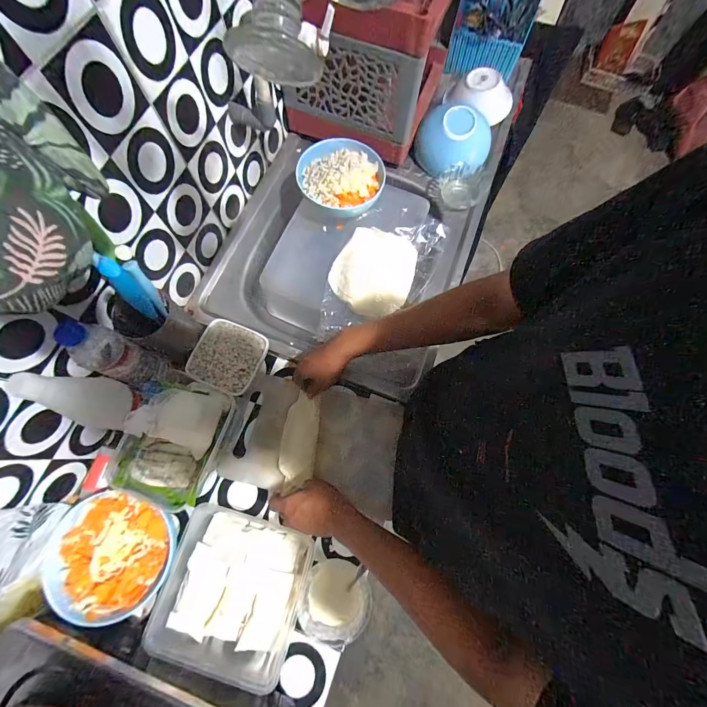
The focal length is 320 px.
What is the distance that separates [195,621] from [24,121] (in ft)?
2.05

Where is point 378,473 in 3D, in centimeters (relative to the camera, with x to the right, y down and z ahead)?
(4.6, 21.7, 58.6)

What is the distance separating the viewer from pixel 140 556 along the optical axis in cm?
49.0

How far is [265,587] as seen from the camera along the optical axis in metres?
0.50

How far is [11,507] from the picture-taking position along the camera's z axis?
1.492 ft

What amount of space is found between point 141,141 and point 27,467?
48.8 centimetres

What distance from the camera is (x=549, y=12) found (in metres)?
0.83

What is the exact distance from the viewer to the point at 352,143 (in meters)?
0.66

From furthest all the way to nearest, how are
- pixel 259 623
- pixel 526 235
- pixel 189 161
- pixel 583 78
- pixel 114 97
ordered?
pixel 583 78 > pixel 526 235 > pixel 189 161 > pixel 259 623 > pixel 114 97

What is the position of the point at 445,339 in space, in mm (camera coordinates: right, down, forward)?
(133, -20, 466)

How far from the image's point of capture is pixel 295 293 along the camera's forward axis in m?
0.65

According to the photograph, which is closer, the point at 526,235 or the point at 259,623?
the point at 259,623

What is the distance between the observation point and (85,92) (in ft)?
1.20

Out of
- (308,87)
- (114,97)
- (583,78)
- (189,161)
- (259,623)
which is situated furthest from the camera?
(583,78)

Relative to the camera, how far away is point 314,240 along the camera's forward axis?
68.1 centimetres

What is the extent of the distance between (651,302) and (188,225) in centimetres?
69.7

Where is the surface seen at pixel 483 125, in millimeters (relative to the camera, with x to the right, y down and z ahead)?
(299, -526, 745)

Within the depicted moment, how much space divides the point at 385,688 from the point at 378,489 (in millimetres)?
1076

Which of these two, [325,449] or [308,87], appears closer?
[325,449]

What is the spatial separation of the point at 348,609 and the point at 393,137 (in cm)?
90.9

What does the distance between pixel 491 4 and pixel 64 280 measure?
113.4 cm

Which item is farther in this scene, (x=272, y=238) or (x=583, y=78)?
(x=583, y=78)

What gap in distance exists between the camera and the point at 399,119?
68.5 centimetres
